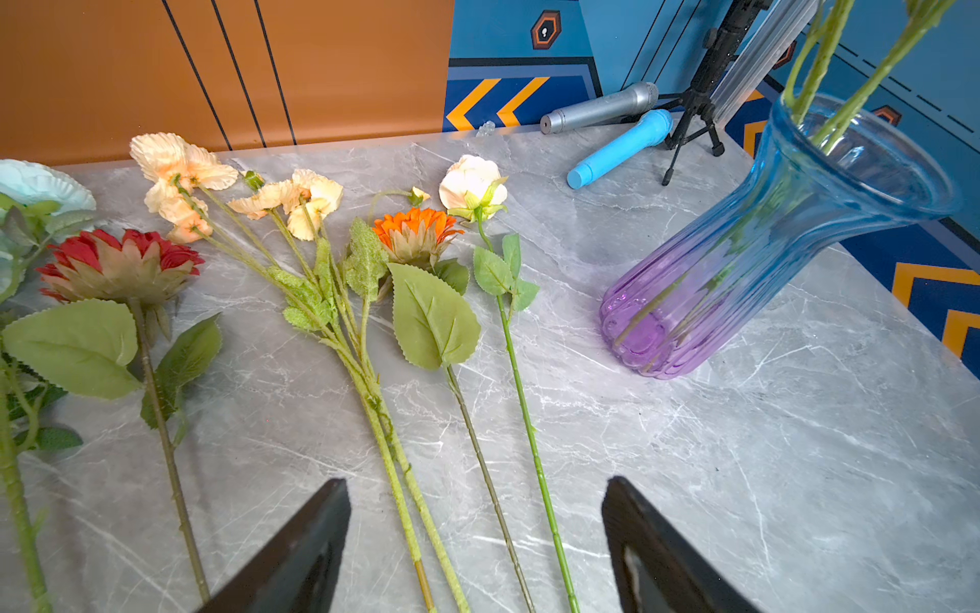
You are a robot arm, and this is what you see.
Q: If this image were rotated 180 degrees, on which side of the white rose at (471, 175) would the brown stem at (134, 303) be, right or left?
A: right
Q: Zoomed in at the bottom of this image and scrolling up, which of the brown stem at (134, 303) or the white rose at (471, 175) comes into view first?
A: the brown stem
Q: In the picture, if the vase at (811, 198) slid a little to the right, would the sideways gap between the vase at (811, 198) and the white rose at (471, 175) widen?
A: yes
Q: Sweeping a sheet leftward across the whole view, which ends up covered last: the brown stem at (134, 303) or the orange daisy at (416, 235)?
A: the brown stem
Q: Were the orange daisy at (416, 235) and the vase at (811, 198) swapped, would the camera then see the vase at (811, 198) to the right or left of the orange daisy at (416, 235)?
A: left
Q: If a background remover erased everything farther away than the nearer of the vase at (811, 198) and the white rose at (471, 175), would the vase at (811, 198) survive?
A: yes
